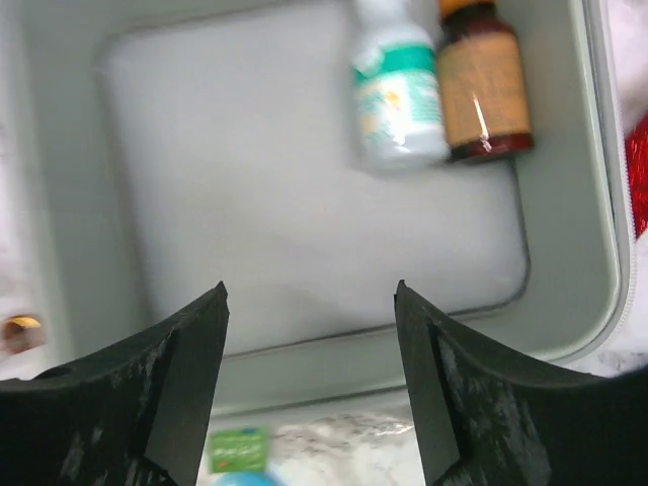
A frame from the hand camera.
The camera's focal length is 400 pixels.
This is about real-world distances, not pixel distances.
> Please give distance of the spot at (351, 232) from the spot at (527, 80). No need to be exact.
The direct distance between the spot at (351, 232) and the spot at (527, 80) works out to 0.12 m.
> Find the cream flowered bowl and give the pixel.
The camera can't see the cream flowered bowl from here.
> depth from camera for the spot at (137, 307)
No need to be exact.
The camera's distance to the spot at (137, 307) comes out to 0.24 m.
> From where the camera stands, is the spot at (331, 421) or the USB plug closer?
I don't see the USB plug anywhere in the frame.
> What's the straight distance from the spot at (579, 339) over to the green label at (397, 96)? No need to be exact.
From the spot at (579, 339) to the green label at (397, 96) it is 0.14 m.
> How far into the scene is the brown bottle, counting from the camera? No need to be exact.
The brown bottle is at a depth of 0.19 m.
